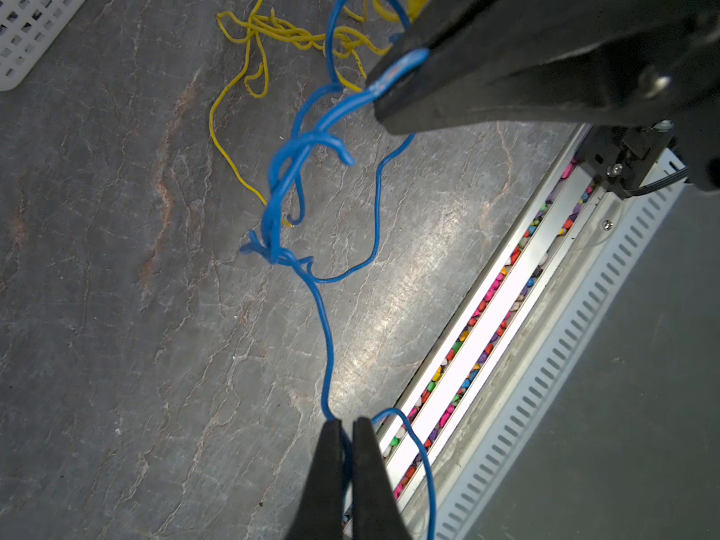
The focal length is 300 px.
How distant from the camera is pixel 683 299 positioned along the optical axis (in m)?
0.347

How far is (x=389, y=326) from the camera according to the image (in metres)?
0.287

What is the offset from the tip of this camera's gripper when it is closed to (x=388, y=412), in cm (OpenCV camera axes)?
(3.2, 7.7, 19.7)

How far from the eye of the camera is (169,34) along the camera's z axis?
234 mm

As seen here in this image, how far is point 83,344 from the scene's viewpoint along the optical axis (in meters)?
0.238

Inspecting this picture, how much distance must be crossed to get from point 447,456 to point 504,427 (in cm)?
6.4

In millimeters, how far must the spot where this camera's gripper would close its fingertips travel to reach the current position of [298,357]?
187

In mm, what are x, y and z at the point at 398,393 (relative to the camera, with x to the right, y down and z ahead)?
(36, 110, 294)

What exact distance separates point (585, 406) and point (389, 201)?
0.286 m

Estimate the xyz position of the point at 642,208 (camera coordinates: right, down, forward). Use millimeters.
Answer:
(289, -60, 330)

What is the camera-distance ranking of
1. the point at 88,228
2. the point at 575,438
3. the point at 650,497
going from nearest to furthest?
the point at 88,228, the point at 575,438, the point at 650,497

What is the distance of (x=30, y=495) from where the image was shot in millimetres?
239

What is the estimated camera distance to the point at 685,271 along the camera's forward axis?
1.131 feet

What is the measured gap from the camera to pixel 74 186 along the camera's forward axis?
9.01 inches

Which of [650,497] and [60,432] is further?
[650,497]

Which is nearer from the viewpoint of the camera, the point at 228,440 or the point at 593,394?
the point at 228,440

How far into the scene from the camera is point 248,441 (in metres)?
0.270

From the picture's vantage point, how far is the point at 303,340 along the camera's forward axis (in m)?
0.273

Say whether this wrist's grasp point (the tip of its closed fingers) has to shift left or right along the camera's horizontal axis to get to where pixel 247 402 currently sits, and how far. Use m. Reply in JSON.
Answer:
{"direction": "left", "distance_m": 0.094}

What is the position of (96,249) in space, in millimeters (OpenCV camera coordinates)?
(-216, -16, 235)

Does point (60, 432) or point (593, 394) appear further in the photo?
point (593, 394)

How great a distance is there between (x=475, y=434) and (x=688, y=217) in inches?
12.19

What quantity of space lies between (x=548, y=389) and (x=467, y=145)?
0.242 meters

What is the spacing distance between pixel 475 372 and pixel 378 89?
294 millimetres

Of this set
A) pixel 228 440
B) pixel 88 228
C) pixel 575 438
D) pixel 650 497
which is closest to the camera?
pixel 88 228

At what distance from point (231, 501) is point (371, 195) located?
0.288 metres

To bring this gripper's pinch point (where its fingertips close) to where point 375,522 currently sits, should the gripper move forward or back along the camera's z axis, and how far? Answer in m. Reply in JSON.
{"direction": "back", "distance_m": 0.035}
